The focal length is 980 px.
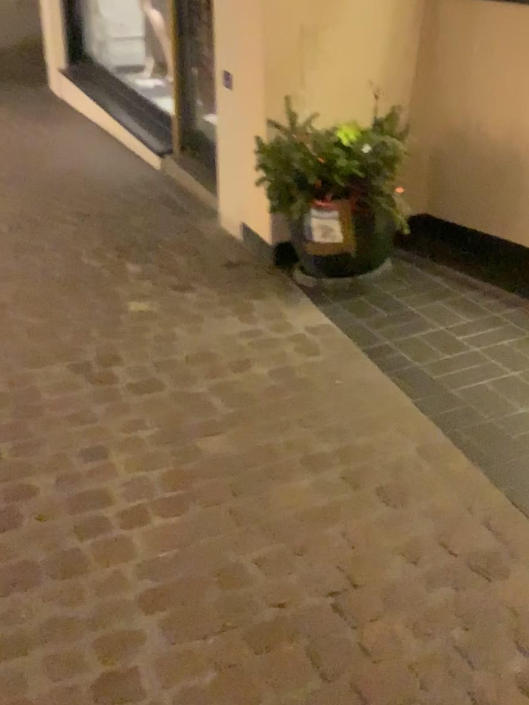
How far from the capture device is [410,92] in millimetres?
3869

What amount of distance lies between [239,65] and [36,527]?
2052 millimetres

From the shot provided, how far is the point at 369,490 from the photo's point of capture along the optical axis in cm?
240

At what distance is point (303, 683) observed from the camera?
1834 mm

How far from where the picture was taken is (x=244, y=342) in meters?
3.25

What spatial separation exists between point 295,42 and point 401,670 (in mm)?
2496

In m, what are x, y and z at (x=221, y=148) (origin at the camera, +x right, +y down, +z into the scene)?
(-0.18, -0.82, 3.92)

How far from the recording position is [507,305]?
11.0ft

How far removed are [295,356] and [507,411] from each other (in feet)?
2.37

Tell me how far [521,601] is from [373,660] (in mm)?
337

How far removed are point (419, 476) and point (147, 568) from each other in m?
0.71

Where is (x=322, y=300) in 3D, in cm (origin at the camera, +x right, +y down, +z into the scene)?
(21, -19, 355)

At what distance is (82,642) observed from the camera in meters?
1.97

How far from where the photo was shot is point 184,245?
14.0 ft

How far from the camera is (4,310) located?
3.64 m

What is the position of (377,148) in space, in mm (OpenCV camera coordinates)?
(400, -715, 3407)

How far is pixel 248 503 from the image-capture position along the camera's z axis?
2.38 m
